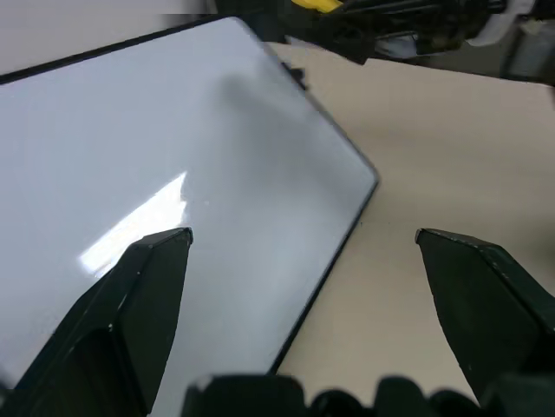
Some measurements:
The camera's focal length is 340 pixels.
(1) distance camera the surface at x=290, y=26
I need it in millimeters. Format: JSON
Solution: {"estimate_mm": 205}
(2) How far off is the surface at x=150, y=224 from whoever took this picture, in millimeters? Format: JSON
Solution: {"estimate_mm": 175}
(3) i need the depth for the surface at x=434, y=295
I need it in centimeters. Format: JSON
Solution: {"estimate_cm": 9.3}
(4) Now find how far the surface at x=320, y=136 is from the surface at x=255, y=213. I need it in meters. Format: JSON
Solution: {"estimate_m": 0.107}
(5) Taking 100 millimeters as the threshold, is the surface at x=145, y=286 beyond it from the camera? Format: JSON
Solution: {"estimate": false}
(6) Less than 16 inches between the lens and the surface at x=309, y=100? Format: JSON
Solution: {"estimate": true}
